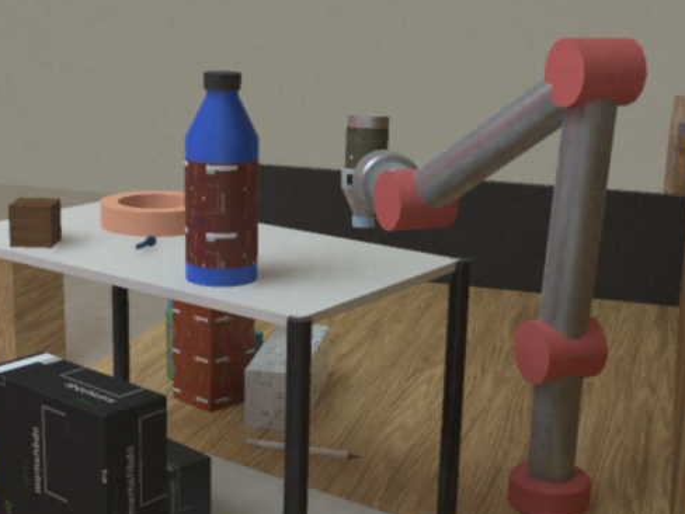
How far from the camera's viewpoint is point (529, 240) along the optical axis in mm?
2030

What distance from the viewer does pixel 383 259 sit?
1076 millimetres

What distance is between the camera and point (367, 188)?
1.40m

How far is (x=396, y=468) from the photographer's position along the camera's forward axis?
1.31 metres

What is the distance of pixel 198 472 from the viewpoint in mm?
1093

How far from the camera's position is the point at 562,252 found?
1.14m

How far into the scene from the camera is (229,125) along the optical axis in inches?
37.12

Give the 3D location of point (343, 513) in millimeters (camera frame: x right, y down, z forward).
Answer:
(1, 253, 1179)

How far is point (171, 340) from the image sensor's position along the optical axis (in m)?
1.54

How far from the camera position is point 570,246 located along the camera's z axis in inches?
44.84
